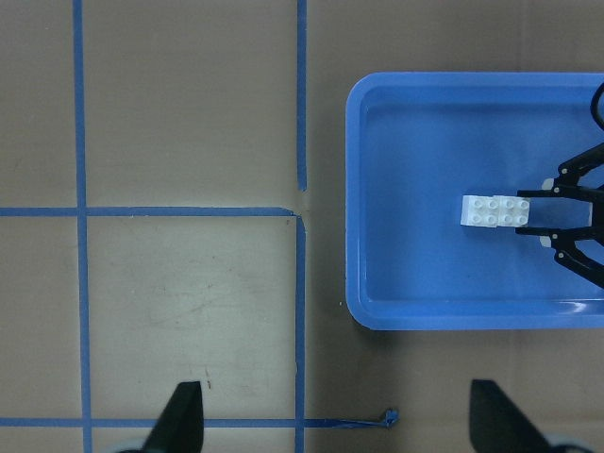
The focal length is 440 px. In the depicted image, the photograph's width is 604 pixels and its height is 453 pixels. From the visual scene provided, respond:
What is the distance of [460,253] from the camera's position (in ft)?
1.59

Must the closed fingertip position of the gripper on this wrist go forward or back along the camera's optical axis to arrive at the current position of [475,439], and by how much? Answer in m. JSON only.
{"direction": "back", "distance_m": 0.020}

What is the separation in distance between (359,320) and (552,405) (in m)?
0.25

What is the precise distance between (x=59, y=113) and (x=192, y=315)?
0.26 m

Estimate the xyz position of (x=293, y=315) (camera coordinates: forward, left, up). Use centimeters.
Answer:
(48.8, 1.3, -9.7)

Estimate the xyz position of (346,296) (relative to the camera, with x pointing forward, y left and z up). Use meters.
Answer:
(0.453, -0.044, -0.071)

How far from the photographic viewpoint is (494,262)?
48.6 cm

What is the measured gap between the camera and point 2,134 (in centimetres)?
47.3

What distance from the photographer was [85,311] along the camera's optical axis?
486 millimetres

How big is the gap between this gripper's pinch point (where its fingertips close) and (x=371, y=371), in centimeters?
35.4

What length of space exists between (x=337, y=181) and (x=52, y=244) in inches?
12.63

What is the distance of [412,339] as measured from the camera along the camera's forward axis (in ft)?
1.61

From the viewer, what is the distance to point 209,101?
18.63 inches

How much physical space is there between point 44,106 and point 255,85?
0.750 ft

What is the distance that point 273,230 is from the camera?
18.98 inches

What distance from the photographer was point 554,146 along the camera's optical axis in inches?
18.83

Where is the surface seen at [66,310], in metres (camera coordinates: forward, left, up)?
(0.485, 0.264, -0.092)

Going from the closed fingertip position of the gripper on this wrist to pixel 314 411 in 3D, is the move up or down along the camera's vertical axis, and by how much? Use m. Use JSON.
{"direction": "down", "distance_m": 0.149}

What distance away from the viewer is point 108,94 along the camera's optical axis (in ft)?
1.55

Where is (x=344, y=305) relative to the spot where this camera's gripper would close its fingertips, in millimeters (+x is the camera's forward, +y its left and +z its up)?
(327, -33, -28)

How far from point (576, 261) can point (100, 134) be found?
1.642ft

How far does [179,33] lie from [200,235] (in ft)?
0.71
